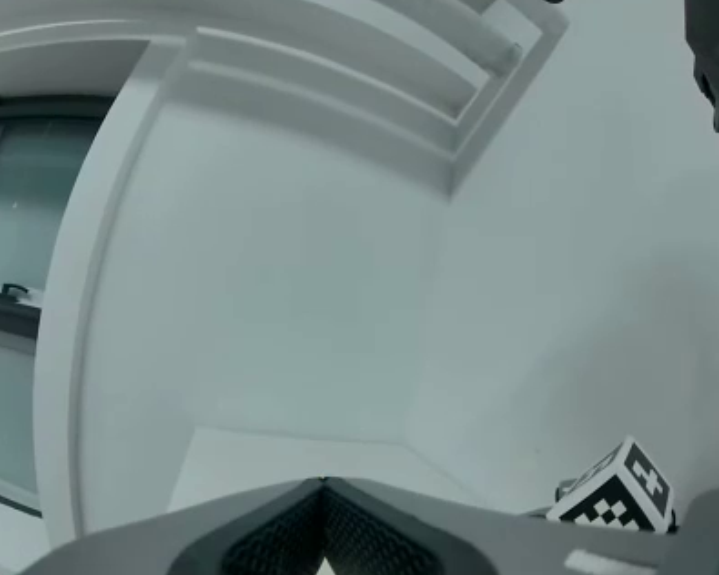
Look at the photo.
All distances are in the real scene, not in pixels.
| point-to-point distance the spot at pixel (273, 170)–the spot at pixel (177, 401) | 0.64 metres |
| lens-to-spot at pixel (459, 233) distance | 0.85 metres |
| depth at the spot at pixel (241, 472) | 0.39 metres |
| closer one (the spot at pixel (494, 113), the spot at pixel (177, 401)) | the spot at pixel (177, 401) |
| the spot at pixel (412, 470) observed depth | 0.57 metres |
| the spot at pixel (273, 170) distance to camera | 0.71 metres |
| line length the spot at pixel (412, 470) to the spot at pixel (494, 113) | 1.10 metres |
